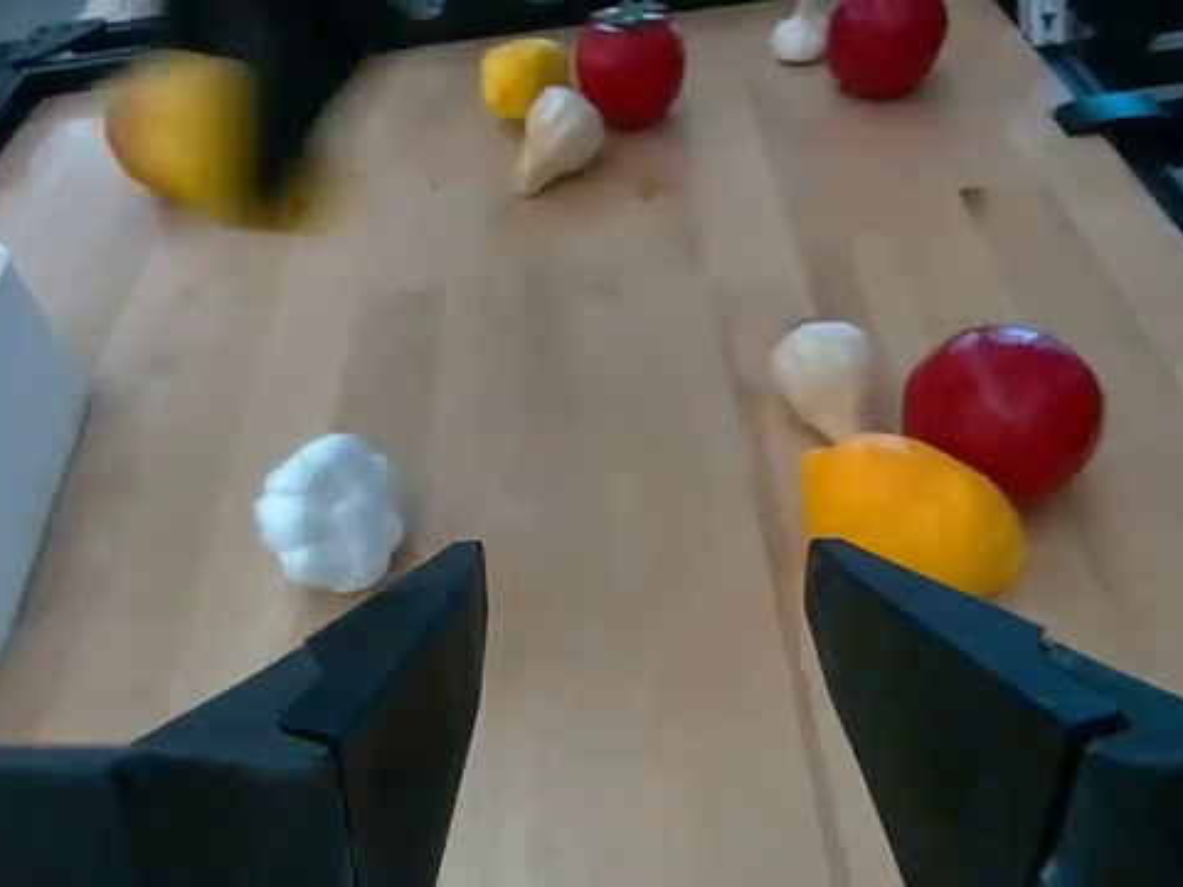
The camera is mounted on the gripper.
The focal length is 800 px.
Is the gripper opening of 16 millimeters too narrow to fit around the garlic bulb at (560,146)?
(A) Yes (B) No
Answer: A
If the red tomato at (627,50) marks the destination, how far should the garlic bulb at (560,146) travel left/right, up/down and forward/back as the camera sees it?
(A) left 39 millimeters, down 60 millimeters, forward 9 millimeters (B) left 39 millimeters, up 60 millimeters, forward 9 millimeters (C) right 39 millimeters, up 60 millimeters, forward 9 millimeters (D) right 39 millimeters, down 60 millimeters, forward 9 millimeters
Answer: C
